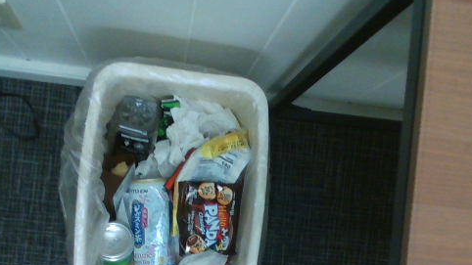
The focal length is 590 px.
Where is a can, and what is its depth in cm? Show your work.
Pixel: (117, 252)
Edges: (102, 250), (130, 255)
Span in the image = sqrt((130 - 102)^2 + (255 - 250)^2) = 28 px
Physical span: about 3.6 cm
Distance = focal length * physical span / span in the image = 590 * 3.6 / 28 = 75.9 cm
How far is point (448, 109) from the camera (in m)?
0.396
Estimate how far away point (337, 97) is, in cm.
101.9
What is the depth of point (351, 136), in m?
1.159
